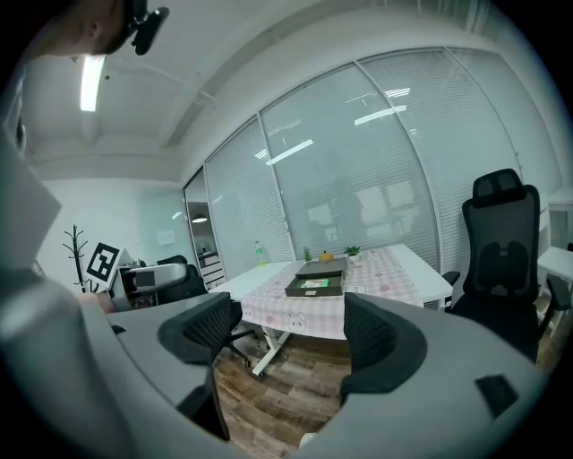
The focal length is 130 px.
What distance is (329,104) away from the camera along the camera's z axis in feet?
2.896

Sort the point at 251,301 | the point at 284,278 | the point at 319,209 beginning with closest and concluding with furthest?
the point at 251,301, the point at 284,278, the point at 319,209

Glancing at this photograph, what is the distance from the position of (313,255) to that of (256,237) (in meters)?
0.602

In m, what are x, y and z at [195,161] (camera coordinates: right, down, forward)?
(-1.509, -1.082, 1.885)

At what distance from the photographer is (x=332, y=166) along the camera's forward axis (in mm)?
944

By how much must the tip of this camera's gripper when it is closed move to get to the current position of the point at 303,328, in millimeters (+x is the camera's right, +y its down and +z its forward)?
(72, 318, 316)

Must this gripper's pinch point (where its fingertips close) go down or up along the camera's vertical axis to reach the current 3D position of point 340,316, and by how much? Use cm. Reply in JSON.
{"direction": "down", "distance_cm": 23.6}

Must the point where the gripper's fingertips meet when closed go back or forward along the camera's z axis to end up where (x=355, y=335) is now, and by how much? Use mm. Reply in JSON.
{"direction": "back", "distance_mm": 41}

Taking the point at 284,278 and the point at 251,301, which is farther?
the point at 284,278

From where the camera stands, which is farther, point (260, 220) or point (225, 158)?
point (225, 158)

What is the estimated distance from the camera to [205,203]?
205.4 centimetres

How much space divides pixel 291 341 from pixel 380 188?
1.531 metres

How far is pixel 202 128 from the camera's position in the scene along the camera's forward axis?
1779mm

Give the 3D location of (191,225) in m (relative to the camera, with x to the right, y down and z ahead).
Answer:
(-1.770, -0.022, 2.223)

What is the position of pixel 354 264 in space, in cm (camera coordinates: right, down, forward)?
(38.0, 21.1, 68.5)

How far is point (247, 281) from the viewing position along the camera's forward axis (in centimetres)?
85.8

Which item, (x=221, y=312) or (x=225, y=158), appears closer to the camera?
(x=221, y=312)

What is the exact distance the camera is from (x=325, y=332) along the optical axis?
14.96 inches

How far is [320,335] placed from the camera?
0.385 meters

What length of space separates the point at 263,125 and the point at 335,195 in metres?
1.059

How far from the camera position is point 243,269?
146.3 cm

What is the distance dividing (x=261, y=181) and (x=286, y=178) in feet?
0.911

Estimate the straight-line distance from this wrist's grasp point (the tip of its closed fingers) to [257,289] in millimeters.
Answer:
683

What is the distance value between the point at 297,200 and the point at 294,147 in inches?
18.56

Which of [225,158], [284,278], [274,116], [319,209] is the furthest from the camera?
[225,158]

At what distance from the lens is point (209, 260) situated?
2.345 m

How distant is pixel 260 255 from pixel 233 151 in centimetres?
127.7
